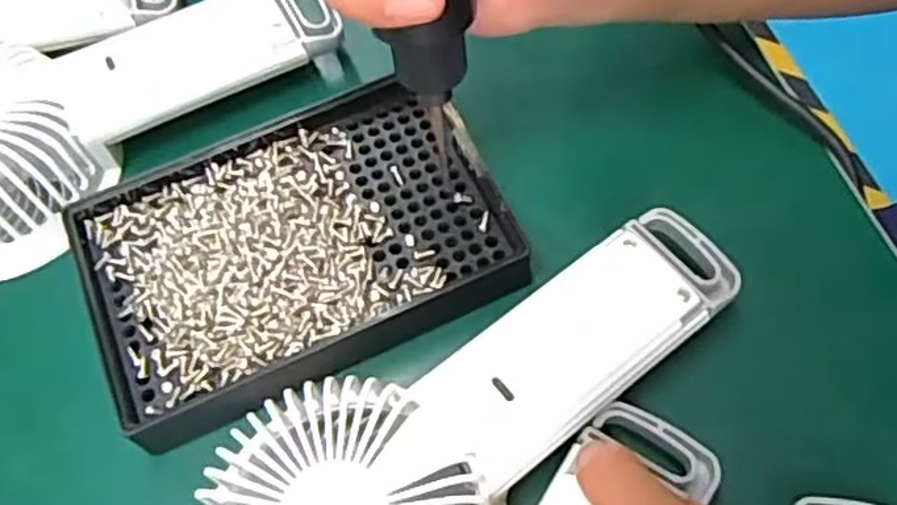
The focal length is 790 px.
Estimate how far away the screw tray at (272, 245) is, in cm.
27.0
